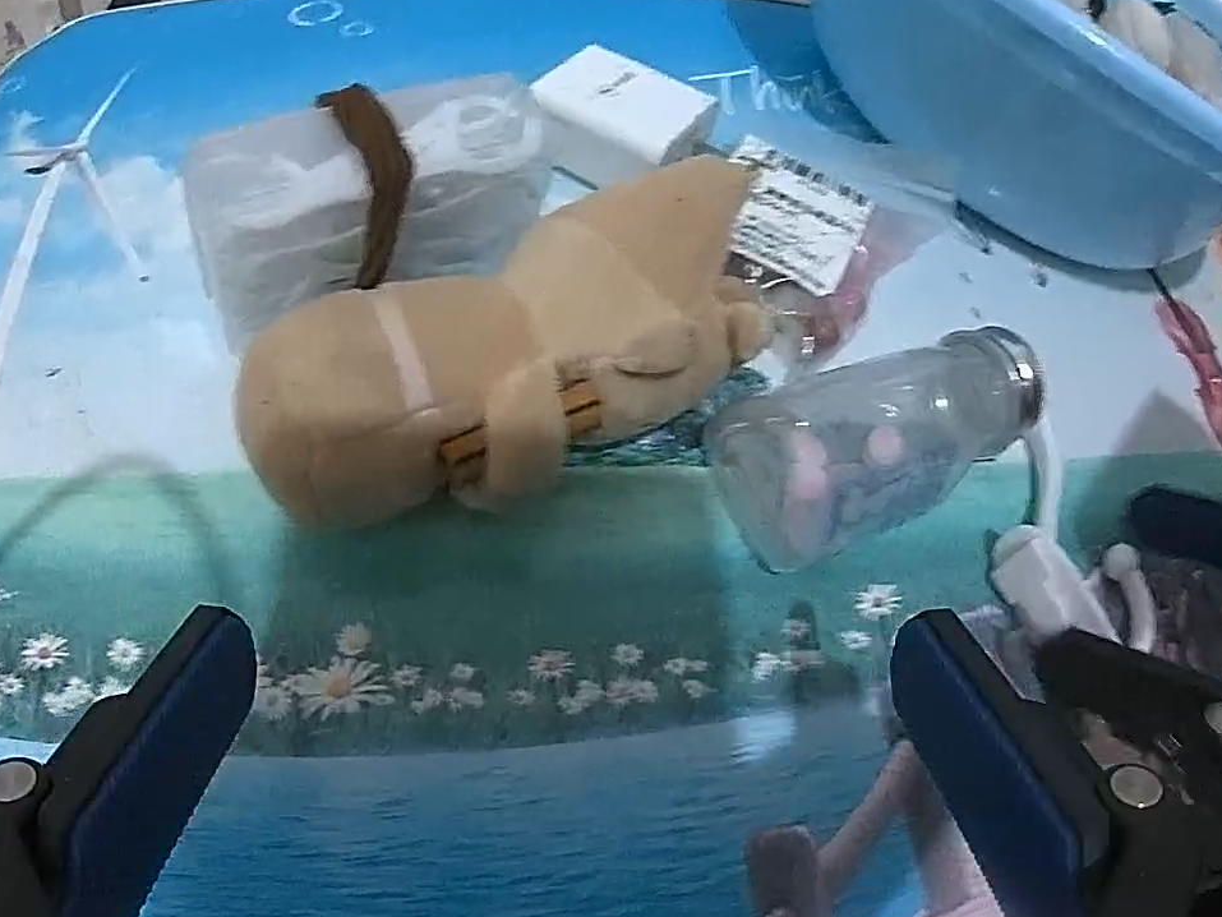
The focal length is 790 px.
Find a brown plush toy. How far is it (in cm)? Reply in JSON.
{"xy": [612, 307], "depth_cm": 14.5}
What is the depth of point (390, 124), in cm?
14.5
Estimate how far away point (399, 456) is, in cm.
12.9
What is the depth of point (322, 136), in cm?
14.5
